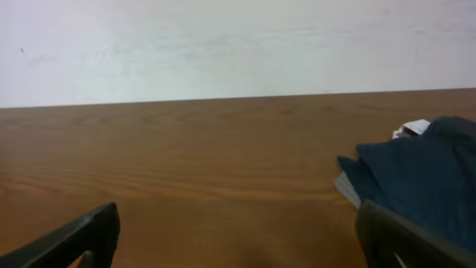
### how far forward along the gripper's pointing direction is the fabric at pixel (412, 173) relative to the finger tips
Measure in cm.
17.4 cm

### How far must I translate sideways so my jaws align with the fabric at pixel (412, 173), in cm?
21.3 cm to the right

